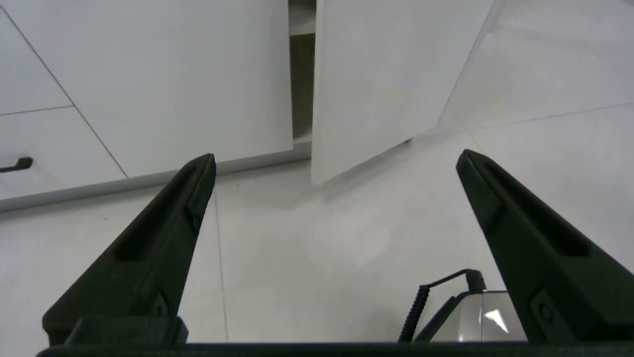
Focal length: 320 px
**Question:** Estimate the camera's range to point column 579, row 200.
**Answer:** Roughly 863 mm.

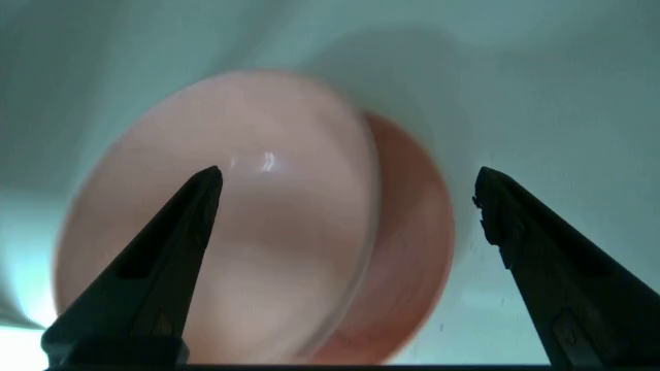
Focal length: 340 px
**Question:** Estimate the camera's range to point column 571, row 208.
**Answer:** Roughly 156 mm.

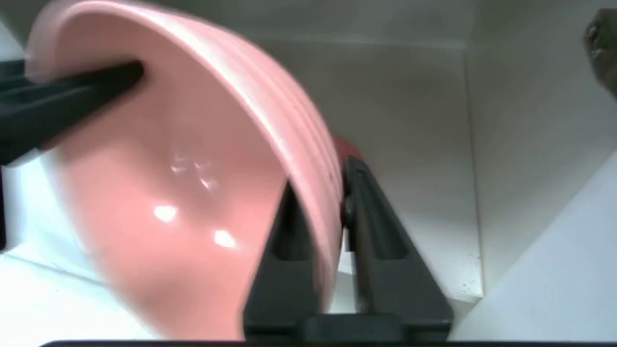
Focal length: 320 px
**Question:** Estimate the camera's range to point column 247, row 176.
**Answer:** Roughly 160 mm.

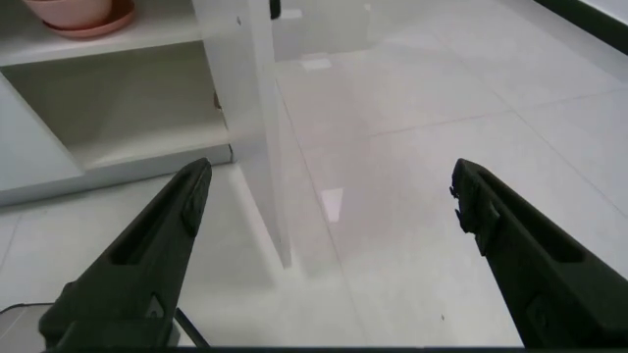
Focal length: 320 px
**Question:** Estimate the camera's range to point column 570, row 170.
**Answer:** Roughly 914 mm.

